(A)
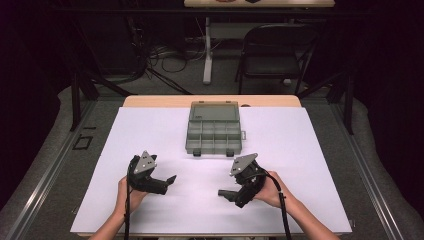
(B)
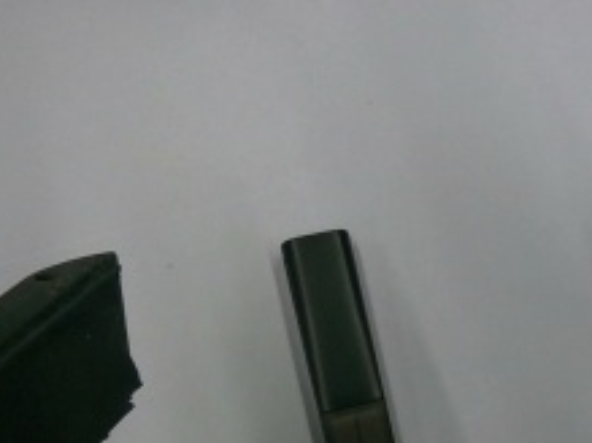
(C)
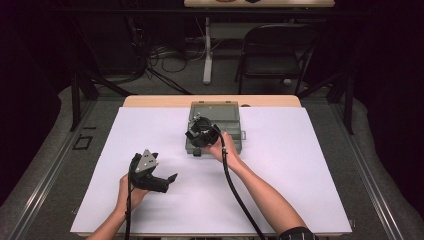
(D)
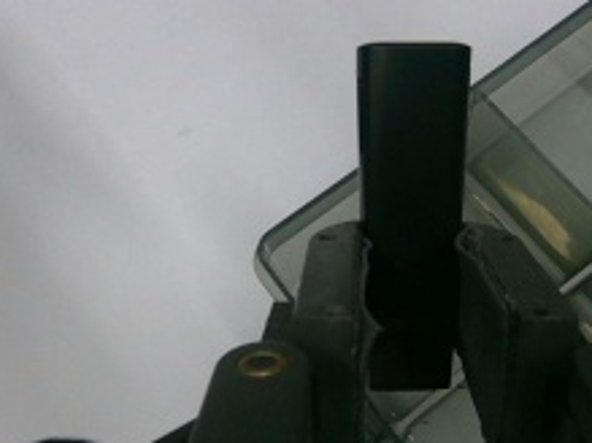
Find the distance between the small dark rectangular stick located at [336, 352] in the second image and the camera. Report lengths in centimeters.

Roughly 14.7 cm.

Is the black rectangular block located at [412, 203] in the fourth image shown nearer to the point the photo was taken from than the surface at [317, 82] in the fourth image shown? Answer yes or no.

Yes.

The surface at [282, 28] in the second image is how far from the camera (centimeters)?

It's 19.1 cm away.

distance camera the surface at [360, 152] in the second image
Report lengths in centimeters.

It's 17.4 cm away.

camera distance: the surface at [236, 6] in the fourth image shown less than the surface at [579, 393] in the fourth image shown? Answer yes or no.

No.

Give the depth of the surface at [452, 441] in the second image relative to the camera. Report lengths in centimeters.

It's 14.4 cm away.

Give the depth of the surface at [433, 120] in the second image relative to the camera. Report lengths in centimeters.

Somewhere near 17.8 cm.

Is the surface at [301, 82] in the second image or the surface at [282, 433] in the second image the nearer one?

The nearer one is the surface at [282, 433] in the second image.

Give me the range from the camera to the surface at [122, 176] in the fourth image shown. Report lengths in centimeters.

The surface at [122, 176] in the fourth image shown sits about 19.0 cm away.

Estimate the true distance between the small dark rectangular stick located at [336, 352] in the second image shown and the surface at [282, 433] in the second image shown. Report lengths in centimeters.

About 2.4 cm, straight-line.

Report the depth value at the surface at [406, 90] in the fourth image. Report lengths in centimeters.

Approximately 8.4 cm.

